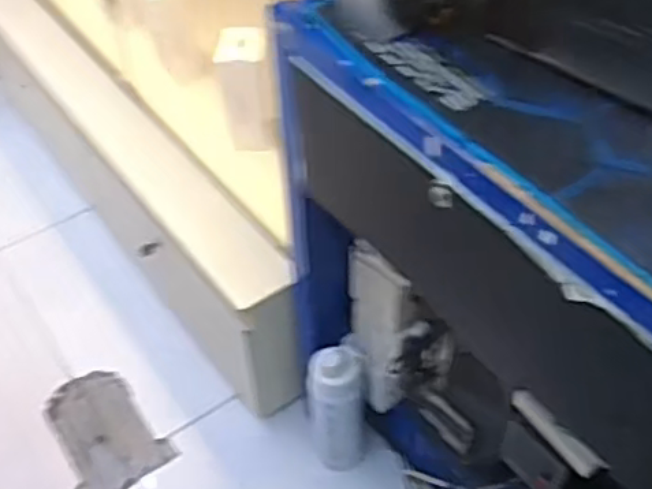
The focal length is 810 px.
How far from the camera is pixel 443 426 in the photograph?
3.880ft

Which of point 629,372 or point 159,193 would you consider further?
point 159,193

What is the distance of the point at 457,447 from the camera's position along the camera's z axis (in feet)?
3.871

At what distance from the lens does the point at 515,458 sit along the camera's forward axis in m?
1.020

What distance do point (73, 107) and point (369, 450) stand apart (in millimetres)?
826

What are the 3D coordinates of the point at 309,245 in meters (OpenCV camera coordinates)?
(-0.022, 0.001, 1.063)

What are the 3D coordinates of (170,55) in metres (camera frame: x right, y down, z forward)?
(-0.296, -0.360, 1.547)

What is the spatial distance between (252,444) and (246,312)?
0.309 meters

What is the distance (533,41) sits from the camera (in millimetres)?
758

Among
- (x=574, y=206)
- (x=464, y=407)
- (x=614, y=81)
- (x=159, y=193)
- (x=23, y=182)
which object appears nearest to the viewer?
(x=574, y=206)

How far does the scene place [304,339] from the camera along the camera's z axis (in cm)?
122.6

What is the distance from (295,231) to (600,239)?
0.526m

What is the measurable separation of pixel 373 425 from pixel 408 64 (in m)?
0.803

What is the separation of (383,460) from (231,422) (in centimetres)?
27.6

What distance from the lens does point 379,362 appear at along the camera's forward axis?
1208 mm

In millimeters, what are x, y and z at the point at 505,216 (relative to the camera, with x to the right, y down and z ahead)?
(143, -22, 650)

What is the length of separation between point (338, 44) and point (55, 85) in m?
0.979

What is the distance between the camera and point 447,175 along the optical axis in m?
0.692

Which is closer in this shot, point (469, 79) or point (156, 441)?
point (469, 79)

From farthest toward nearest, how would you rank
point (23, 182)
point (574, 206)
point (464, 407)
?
point (23, 182) > point (464, 407) > point (574, 206)

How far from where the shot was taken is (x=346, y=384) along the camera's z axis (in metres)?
1.220

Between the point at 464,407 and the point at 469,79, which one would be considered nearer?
the point at 469,79

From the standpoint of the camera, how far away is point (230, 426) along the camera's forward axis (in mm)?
1425
